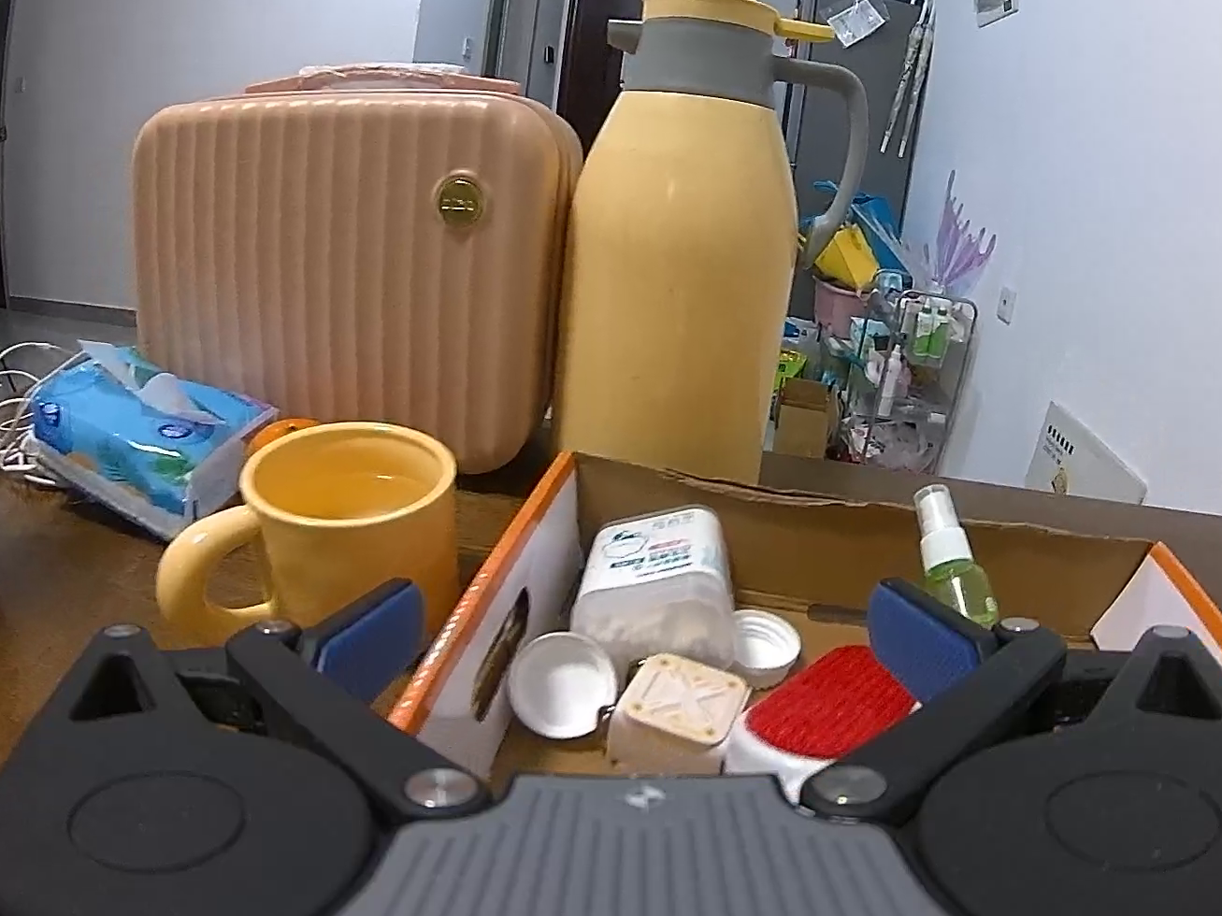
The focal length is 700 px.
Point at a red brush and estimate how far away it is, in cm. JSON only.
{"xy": [827, 701], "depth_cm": 21.8}
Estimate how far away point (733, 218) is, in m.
0.366
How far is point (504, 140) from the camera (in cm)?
34.6
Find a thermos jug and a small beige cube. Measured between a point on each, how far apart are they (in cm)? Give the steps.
Thermos jug: at (683, 237), depth ≈ 36.5 cm
Small beige cube: at (678, 708), depth ≈ 23.3 cm
Offset across the image ≈ 19.8 cm
Depth offset = 36.5 - 23.3 = 13.2 cm
Straight-line distance = √(offset across the image² + depth offset²) = √(19.8² + 13.2²) = 23.8 cm
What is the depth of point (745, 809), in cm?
5.6
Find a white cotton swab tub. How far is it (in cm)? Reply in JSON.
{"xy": [655, 574], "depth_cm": 28.1}
